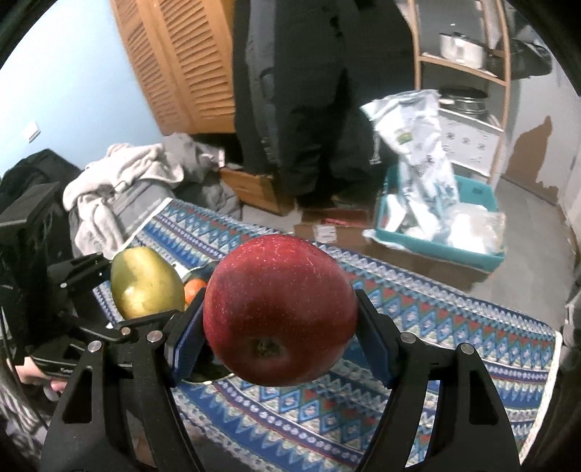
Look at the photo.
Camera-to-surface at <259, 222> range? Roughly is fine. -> 1063 mm.
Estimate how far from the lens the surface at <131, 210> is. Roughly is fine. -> The depth is 600 mm.
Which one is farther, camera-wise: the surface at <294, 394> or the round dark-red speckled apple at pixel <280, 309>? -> I think the surface at <294, 394>.
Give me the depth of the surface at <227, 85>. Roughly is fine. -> 622 mm.
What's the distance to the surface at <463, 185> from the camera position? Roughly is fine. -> Roughly 483 mm.
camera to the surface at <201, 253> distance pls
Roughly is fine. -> It's roughly 515 mm from the lens.
